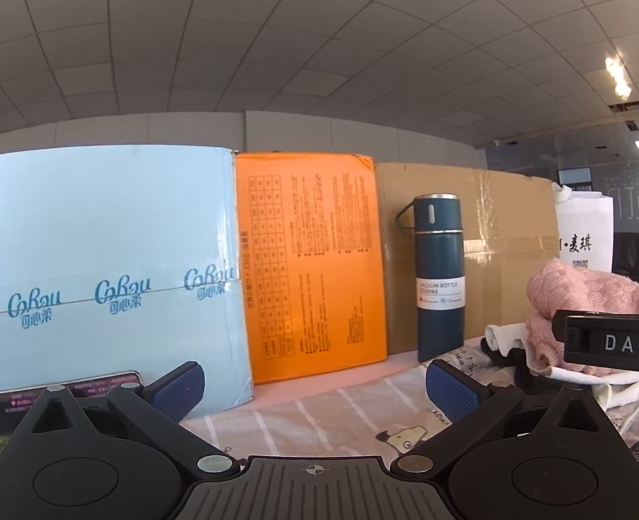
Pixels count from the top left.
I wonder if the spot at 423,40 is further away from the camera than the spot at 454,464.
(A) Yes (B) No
(A)
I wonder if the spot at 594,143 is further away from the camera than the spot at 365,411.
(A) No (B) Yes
(B)
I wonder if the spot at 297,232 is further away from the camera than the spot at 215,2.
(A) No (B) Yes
(A)
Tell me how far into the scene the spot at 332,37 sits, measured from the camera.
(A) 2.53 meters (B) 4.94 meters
(A)
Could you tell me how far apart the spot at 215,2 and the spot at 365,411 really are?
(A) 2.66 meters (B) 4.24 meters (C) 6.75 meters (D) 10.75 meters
(A)
